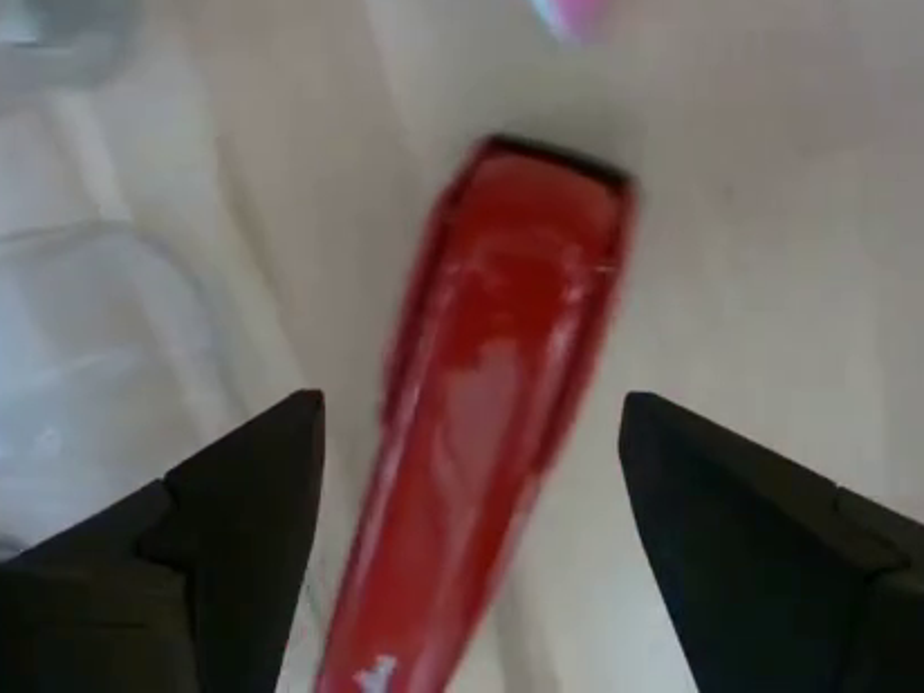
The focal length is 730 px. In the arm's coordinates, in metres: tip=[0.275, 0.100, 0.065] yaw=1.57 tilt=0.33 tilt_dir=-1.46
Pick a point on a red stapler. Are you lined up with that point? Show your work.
Red stapler: at (499, 380)
Where the gripper would land: (511, 338)
Gap right in the image ≈ -0.001 m
Gap up in the image ≈ -0.008 m
Image right, in the arm's axes = (cos(yaw), sin(yaw)) = (cos(1.57), sin(1.57)) = (0.001, 1.000)
Image up, in the arm's axes = (-sin(yaw), cos(yaw)) = (-1.000, 0.001)
Move = gap right · image right + gap up · image up = -0.001 · (0.001, 1.000) + (-0.008) · (-1.000, 0.001) = (0.008, -0.001) m
Target = tip + move = (0.275, 0.100) + (0.008, -0.001) = (0.283, 0.099) m
Distance to move = √(0.008² + (-0.001)²) = 0.008 m
Lined up (within 0.02 m)? 0.008 < 0.02, so yes
